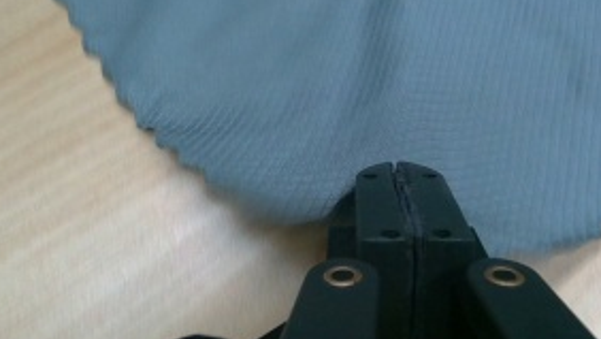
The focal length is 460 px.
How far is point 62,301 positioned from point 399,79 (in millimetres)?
111

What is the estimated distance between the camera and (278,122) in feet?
0.47

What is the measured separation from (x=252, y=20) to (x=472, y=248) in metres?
0.12

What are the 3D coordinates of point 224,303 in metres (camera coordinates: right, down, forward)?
(-0.019, 0.035, 0.124)

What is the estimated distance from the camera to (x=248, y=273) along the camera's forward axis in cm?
12.6

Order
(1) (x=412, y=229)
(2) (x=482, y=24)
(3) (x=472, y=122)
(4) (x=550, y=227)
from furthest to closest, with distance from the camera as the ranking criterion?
(2) (x=482, y=24)
(3) (x=472, y=122)
(4) (x=550, y=227)
(1) (x=412, y=229)

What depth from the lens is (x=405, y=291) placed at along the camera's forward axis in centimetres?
7.7

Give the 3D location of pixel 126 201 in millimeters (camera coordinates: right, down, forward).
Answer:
(-50, 9, 139)

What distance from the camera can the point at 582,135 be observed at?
121 millimetres

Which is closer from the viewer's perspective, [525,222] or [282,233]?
[525,222]

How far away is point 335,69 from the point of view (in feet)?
0.49

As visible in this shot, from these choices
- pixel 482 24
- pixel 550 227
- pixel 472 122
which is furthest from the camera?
pixel 482 24

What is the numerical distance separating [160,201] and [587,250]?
0.397 feet

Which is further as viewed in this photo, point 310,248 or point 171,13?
point 171,13

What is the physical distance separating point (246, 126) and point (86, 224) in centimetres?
5.3

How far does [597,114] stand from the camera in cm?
12.5

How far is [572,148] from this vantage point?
119mm

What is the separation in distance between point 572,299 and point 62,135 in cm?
15.5

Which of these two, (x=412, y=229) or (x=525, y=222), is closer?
(x=412, y=229)

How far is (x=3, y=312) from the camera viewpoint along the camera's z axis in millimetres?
128

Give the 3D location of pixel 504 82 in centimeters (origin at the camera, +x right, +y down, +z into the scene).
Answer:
(6.2, -2.7, 13.5)

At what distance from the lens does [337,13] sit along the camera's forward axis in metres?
0.16

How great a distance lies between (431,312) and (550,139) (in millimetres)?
73
